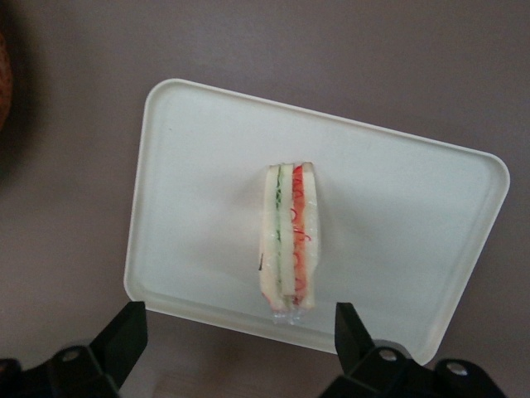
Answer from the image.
What's the straight-line gap from fingertip to the tray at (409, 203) (inches)? Return JSON. Answer: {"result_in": 9.7}
